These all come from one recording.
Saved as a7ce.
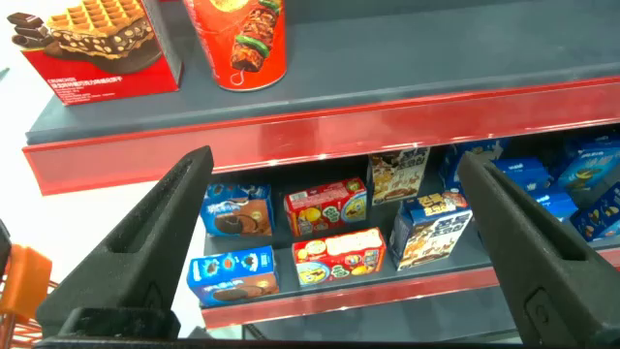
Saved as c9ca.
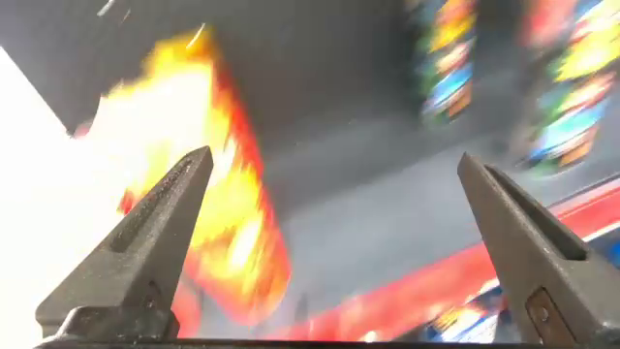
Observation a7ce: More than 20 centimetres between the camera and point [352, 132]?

Yes

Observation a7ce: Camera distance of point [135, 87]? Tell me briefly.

About 30.1 centimetres from the camera.

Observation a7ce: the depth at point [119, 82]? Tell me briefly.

Roughly 29.5 centimetres from the viewpoint.

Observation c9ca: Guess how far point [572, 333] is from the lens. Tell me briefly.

6.6 centimetres or so.

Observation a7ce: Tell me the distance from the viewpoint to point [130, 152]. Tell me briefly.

About 28.0 centimetres from the camera.

